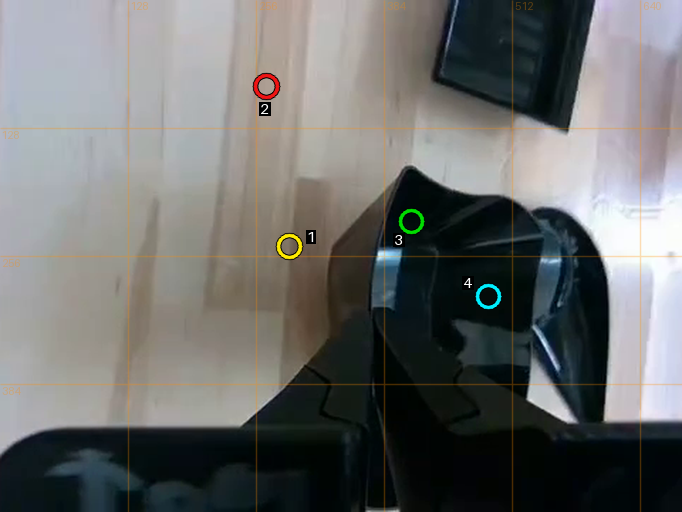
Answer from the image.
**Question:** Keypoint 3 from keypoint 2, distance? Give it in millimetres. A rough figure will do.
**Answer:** 67 millimeters.

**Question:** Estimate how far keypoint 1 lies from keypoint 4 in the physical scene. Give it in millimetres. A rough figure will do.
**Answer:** 71 millimeters.

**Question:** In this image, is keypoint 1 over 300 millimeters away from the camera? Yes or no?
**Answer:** No.

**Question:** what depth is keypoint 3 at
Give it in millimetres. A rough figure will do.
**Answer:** 155 millimeters.

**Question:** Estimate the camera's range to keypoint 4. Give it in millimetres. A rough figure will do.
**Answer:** 158 millimeters.

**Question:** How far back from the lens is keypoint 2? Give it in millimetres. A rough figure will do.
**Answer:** 157 millimeters.

